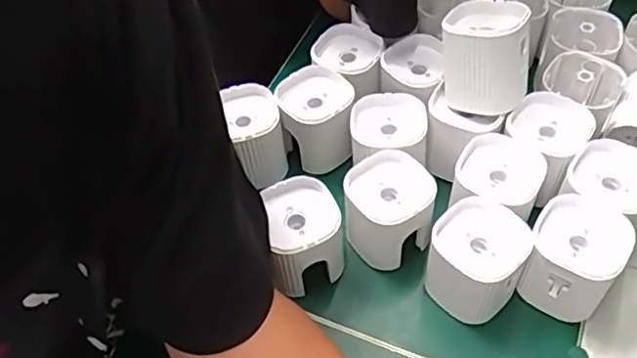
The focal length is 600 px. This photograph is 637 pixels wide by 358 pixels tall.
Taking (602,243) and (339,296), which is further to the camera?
(339,296)

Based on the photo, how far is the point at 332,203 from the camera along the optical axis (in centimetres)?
39.3

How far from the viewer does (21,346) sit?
0.26 meters

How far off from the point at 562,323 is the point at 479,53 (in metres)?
0.19

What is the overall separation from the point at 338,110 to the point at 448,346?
0.18 meters

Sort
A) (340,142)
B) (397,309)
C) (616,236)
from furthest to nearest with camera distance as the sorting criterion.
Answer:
(340,142), (397,309), (616,236)

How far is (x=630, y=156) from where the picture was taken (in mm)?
398

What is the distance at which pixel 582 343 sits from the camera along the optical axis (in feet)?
1.26

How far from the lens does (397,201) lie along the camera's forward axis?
1.309ft

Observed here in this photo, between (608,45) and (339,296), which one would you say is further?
(608,45)

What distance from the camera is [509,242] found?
1.203ft

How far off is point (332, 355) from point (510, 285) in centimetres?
12.0

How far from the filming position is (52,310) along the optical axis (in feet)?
0.86

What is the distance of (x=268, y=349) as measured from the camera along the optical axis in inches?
12.82

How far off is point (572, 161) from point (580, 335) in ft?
0.37

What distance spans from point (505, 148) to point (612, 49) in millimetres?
139

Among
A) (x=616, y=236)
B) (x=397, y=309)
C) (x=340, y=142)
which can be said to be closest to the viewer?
(x=616, y=236)

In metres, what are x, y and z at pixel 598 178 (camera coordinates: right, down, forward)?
(0.186, 0.000, 0.396)

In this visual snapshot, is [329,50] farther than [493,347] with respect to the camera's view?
Yes

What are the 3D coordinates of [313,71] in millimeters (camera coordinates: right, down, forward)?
(-4, -84, 470)

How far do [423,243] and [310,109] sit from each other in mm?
132

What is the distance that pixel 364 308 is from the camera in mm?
408

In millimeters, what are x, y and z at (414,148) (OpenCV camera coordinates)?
(68, -22, 419)
